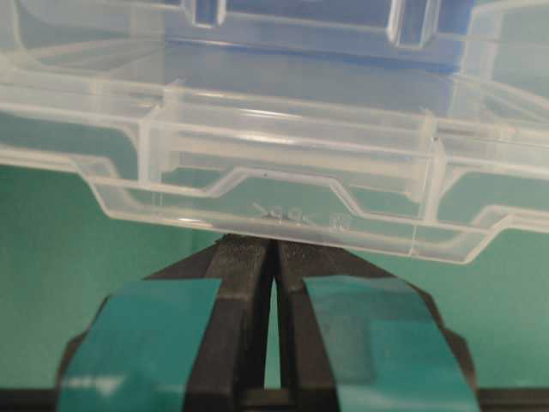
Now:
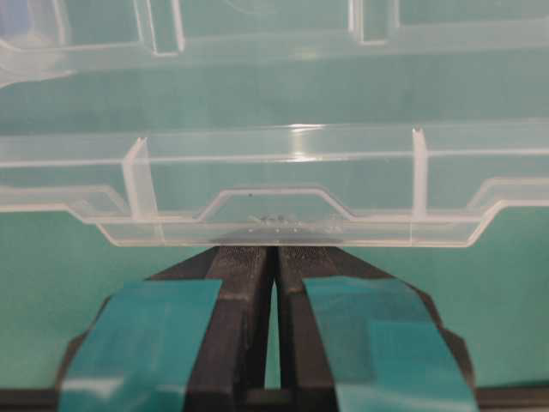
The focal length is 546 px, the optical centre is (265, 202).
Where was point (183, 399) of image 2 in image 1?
on the gripper
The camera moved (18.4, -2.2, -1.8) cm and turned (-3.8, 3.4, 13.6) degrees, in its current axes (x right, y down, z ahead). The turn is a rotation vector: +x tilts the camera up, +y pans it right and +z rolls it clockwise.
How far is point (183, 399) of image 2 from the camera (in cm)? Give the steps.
Match in image 1: it moves with the camera, so can't triangulate
Estimated depth: about 6.4 cm
